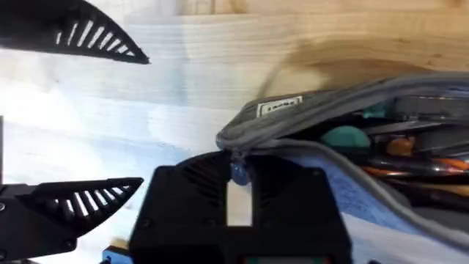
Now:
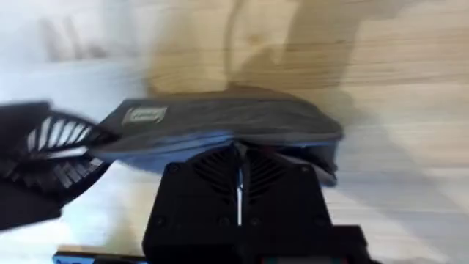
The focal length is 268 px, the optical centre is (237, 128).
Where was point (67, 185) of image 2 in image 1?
moved
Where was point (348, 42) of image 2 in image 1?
out of view
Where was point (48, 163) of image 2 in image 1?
moved
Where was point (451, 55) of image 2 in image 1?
out of view
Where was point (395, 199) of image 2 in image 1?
out of view
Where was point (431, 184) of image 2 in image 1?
out of view
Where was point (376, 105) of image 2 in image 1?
out of view
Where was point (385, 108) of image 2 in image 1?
out of view
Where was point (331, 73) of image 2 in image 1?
out of view
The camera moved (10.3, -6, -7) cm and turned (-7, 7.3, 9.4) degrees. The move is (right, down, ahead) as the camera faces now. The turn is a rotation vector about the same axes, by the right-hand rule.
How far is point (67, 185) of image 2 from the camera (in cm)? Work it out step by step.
Match in image 1: it moved, so can't triangulate
Depth: about 21.6 cm
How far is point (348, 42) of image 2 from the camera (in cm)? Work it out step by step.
Match in image 1: out of view, so can't triangulate
Depth: about 24.9 cm
